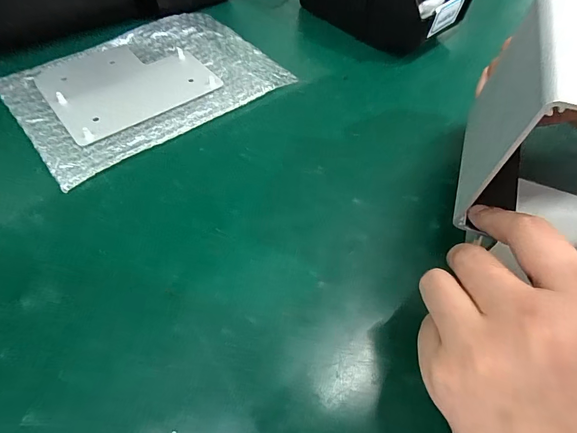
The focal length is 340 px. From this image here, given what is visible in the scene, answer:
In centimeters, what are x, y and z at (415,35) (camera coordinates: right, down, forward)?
(12.7, -18.0, 34.2)

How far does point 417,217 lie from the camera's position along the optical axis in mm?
250

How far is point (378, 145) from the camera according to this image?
294 millimetres

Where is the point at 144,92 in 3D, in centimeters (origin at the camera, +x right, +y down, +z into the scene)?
(-12.9, -11.1, 30.7)

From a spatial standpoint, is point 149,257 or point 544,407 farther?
point 149,257

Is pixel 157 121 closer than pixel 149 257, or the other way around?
pixel 149 257

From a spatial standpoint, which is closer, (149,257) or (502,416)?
(502,416)

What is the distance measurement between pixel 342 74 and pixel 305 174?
5.30 inches

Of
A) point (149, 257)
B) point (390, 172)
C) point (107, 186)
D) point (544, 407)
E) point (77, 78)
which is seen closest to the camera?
point (544, 407)

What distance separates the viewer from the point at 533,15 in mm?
191

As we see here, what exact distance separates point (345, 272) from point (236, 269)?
0.071m

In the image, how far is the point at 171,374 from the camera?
0.187 meters

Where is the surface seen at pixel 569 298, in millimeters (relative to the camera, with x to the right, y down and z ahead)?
(103, 30, 126)

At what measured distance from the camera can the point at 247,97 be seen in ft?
1.007

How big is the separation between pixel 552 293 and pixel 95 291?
233 millimetres

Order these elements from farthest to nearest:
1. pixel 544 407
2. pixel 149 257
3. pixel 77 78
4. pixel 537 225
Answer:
pixel 77 78, pixel 149 257, pixel 537 225, pixel 544 407

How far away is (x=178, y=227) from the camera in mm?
239

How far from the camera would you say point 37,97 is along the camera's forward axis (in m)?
0.294

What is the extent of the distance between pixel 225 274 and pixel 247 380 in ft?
0.213

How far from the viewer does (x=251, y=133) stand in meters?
0.287

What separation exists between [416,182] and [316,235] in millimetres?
96

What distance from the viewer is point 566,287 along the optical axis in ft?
0.426

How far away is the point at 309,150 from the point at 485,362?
0.200 meters
